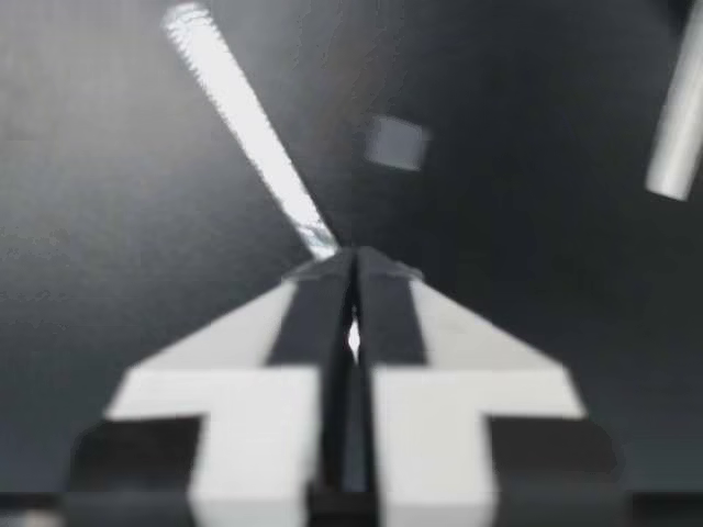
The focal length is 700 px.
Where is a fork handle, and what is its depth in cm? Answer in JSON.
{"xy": [247, 110], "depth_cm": 28.6}
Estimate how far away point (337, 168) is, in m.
0.29
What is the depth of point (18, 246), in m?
0.30
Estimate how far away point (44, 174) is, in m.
0.29
